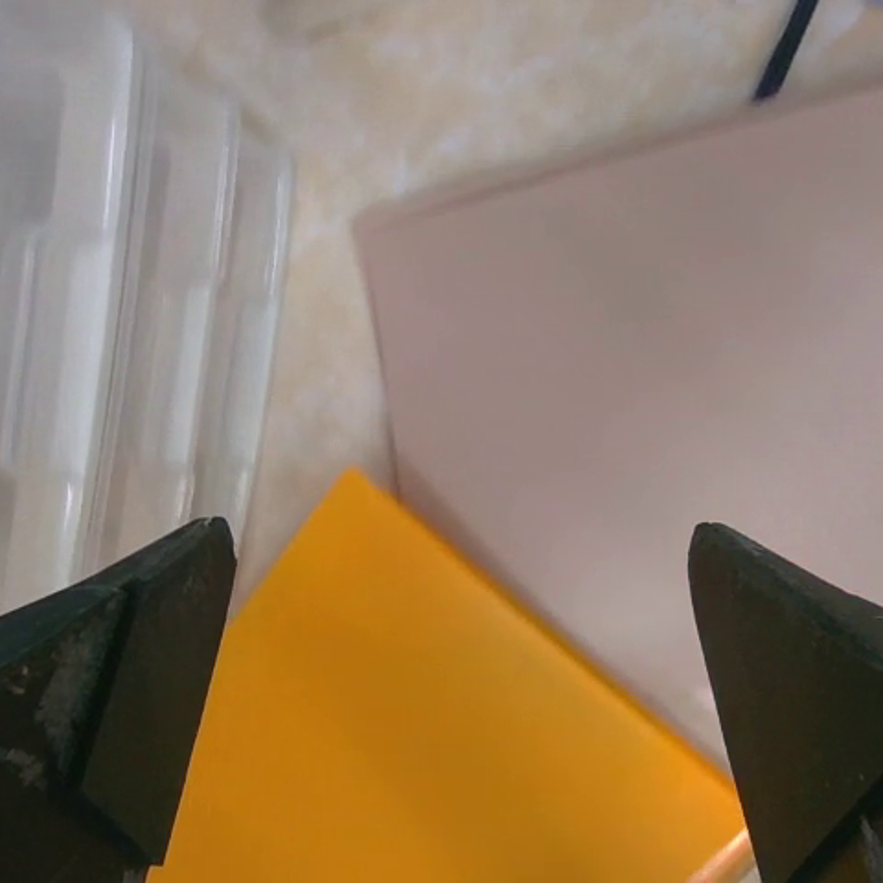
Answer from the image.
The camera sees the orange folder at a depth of 37 cm.
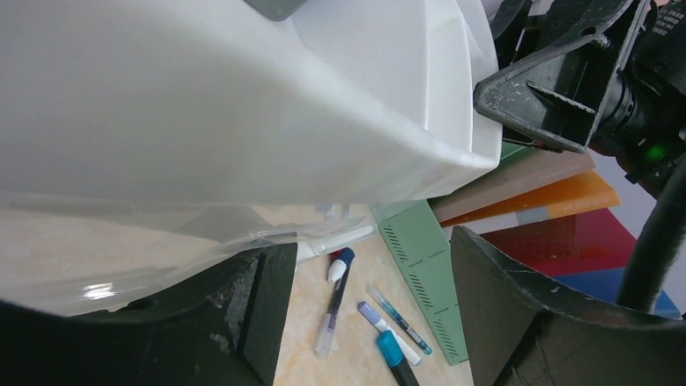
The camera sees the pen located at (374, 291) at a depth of 49 cm.
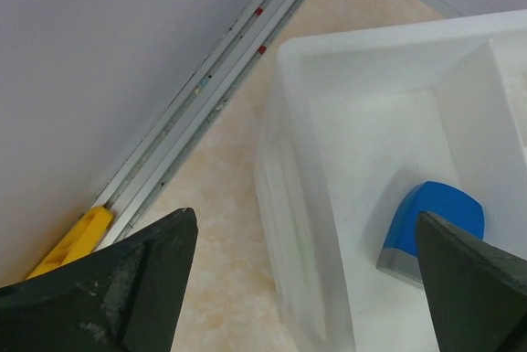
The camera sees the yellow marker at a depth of 37 cm.
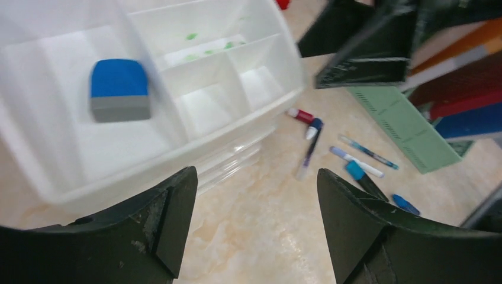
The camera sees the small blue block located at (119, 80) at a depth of 21 cm.
